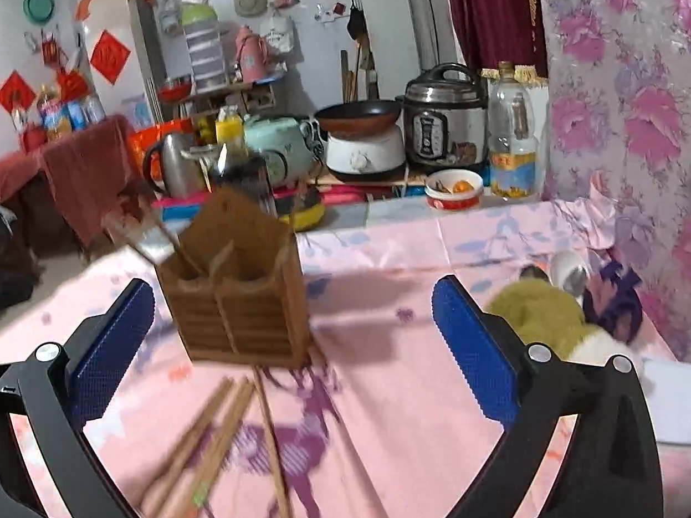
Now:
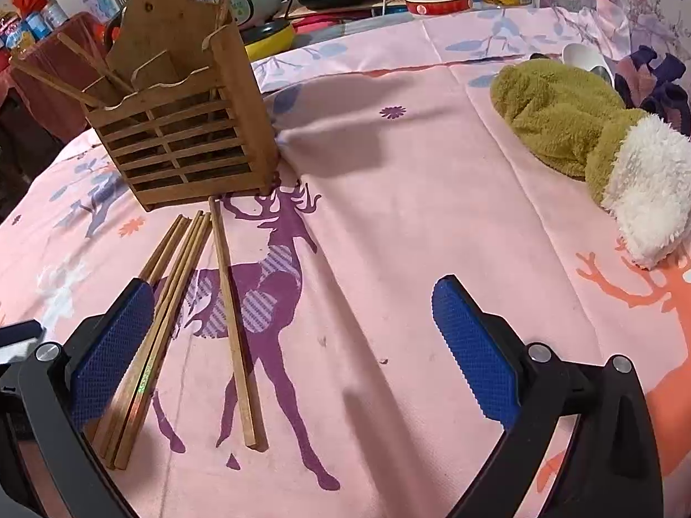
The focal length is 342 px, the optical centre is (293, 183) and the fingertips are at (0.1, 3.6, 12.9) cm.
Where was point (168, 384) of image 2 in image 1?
[222, 503]
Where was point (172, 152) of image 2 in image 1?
[230, 329]
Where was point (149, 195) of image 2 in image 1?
[200, 353]
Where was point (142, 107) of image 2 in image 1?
[212, 292]
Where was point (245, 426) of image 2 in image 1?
out of view
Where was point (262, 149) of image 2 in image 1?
[301, 338]
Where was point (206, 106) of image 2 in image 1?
[267, 307]
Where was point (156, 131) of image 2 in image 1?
[220, 312]
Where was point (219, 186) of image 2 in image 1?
[261, 359]
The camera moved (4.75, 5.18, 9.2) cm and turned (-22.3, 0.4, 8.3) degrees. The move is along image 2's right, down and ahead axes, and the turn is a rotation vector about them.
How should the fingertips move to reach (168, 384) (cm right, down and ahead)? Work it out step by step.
Match in image 1: (222, 503)
Lens distortion: too large to triangulate
Depth ~ 17.1 cm
Right of the camera ~ -7.5 cm
Down from the camera ~ 12.2 cm
From the fingertips = (right, down, depth) - fingertips = (-7.5, 12.2, 17.1) - (0.1, 3.6, 12.9) = (-7.6, 8.6, 4.2) cm
Would closing now pinch that exact spot? no
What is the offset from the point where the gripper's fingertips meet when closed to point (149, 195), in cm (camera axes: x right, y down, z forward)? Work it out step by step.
Match in image 1: (200, 353)
Lens distortion: large, but it mostly cancels out here
With the camera's turn undone = (200, 353) rotated by (22.3, -0.4, -8.3) degrees = (221, 218)
Disparity in x = 221 - 149 = 72 px
Pixels from centre = 221 - 293 = -72 px
Depth = (focal length * move right - pixels from centre * move ahead) / disparity = (342 * 4.75 - (-72) * 9.2) / 72 = (1624.5 - (-662.4)) / 72 = 2286.9 / 72 = 31.8 cm
Right of the camera ~ -14.1 cm
Down from the camera ~ 1.1 cm
From the fingertips = (right, down, depth) - fingertips = (-14.1, 1.1, 31.8) - (0.1, 3.6, 12.9) = (-14.2, -2.5, 18.9) cm
Would closing now pinch that exact spot? no
